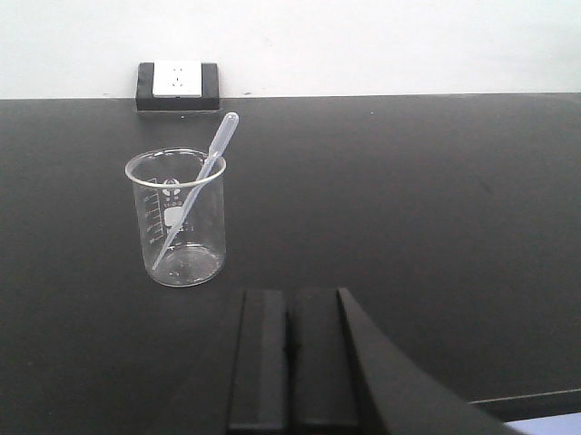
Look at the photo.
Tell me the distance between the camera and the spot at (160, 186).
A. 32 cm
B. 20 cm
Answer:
A
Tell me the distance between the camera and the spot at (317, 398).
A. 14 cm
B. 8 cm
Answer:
B
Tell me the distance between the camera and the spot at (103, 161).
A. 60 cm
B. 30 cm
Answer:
A
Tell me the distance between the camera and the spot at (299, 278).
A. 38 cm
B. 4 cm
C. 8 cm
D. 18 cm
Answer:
A
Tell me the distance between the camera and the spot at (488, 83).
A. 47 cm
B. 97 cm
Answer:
B
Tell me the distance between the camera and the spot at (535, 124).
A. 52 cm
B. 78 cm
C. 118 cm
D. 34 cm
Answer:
B
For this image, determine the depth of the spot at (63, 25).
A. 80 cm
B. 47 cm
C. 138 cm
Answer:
A
